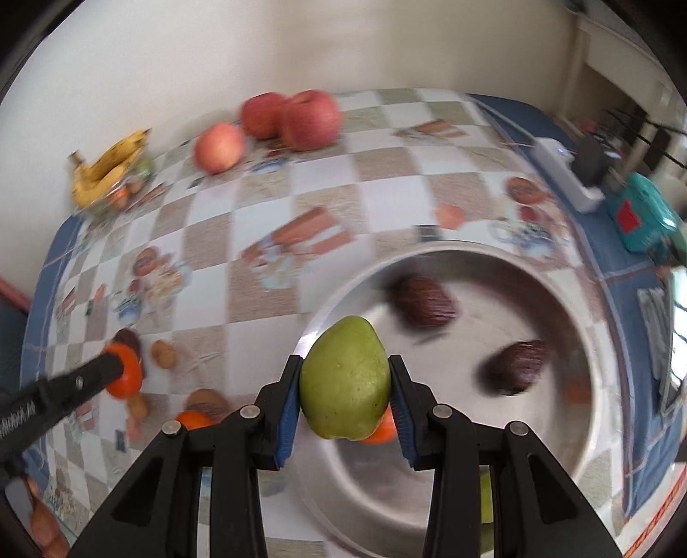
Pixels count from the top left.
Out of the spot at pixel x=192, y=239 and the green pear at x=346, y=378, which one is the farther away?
spot at pixel x=192, y=239
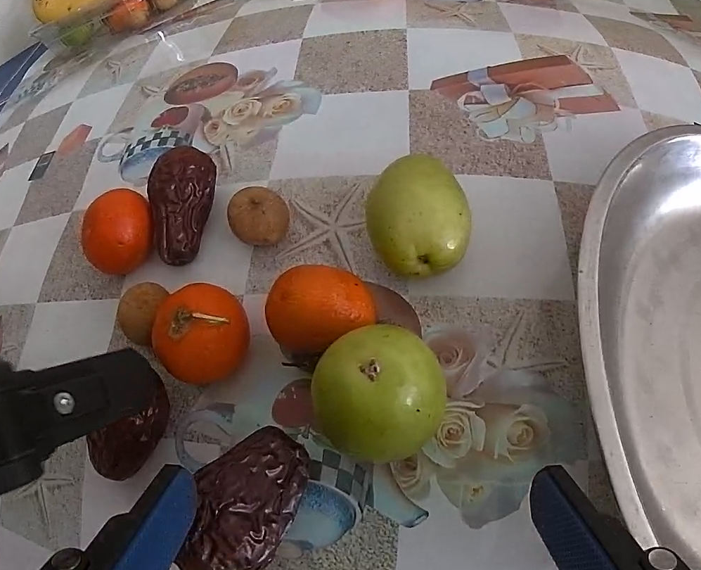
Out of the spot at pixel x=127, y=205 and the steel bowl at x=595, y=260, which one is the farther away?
spot at pixel x=127, y=205
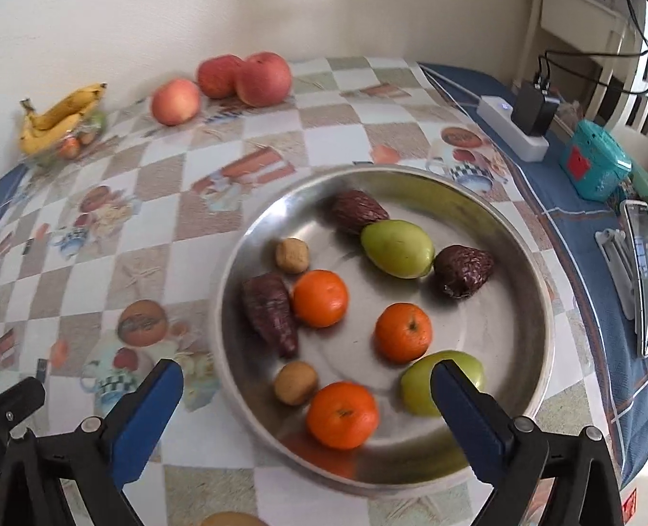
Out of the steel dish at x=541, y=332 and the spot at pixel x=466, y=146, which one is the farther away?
spot at pixel x=466, y=146
